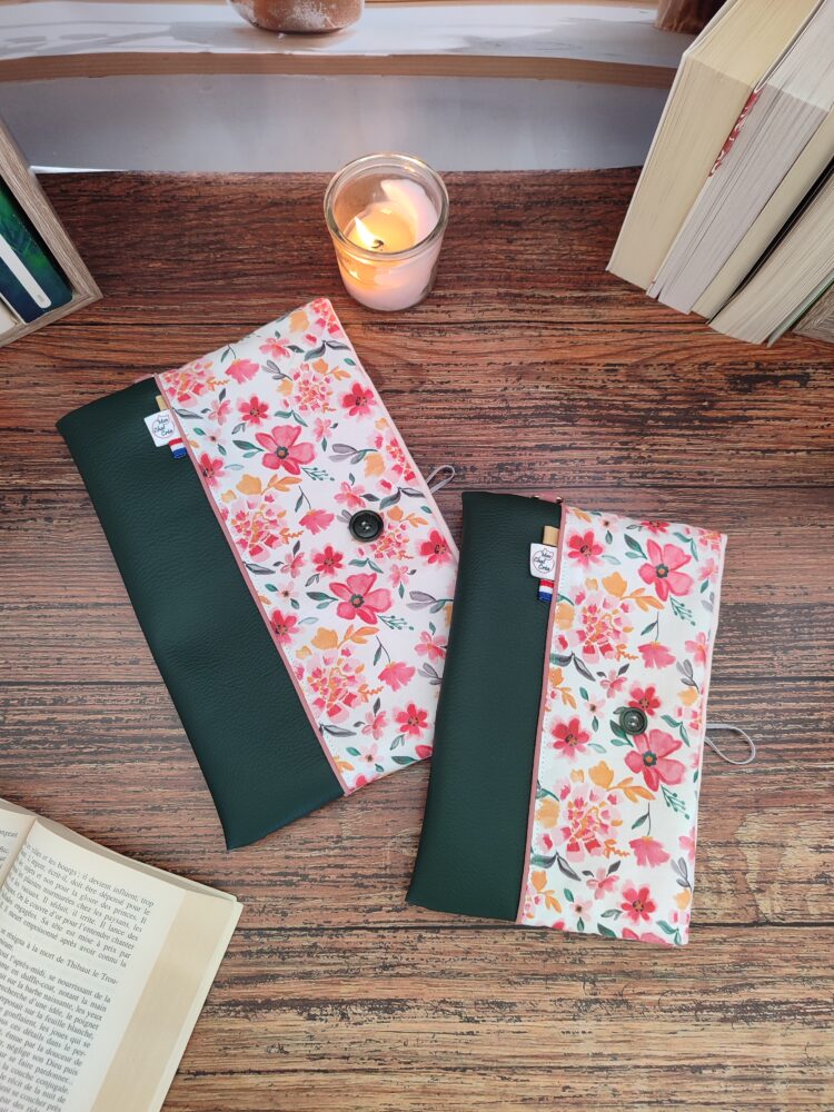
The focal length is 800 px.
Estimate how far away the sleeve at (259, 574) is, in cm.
49.2
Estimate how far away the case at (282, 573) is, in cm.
49.2
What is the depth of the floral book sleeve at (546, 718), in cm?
46.8
